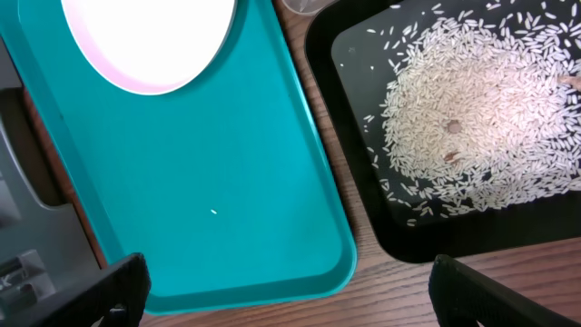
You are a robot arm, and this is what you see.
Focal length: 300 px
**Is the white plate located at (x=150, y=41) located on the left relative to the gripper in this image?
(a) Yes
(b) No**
a

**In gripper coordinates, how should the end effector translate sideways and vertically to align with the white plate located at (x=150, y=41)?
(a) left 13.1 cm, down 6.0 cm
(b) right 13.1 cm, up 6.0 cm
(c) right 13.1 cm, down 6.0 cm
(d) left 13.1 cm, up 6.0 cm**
d

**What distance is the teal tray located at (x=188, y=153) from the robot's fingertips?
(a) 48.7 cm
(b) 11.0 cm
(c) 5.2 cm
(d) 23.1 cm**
d

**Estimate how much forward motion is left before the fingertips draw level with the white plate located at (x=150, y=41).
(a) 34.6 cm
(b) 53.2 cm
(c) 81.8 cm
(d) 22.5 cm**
d

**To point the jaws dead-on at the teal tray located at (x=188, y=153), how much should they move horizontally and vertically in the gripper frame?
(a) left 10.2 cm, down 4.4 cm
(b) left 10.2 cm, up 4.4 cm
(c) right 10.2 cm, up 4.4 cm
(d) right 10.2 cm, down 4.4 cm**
a

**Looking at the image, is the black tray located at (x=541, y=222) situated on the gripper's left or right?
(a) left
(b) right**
b

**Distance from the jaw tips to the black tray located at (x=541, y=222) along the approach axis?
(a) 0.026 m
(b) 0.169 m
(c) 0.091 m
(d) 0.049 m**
c

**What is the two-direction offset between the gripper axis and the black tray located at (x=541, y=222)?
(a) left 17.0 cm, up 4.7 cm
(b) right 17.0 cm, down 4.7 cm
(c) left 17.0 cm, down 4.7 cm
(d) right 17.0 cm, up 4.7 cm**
b

